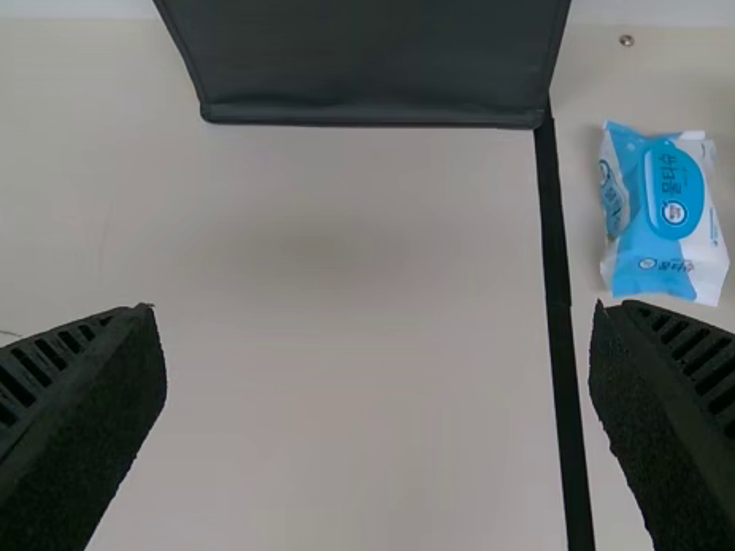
Please, the length of the blue wipes pack at (665, 248), in m? -> 0.121 metres
Set the gripper width for the blue wipes pack at (665, 248): how wide is it, in m? -> 0.081 metres
